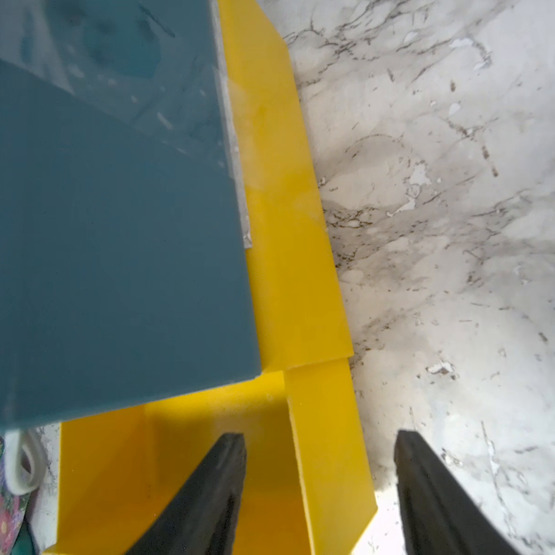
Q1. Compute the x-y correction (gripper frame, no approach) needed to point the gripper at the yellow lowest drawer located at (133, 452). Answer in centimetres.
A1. left by 13.1 centimetres; down by 12.1 centimetres

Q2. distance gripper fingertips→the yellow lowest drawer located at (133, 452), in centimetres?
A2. 19.8 centimetres

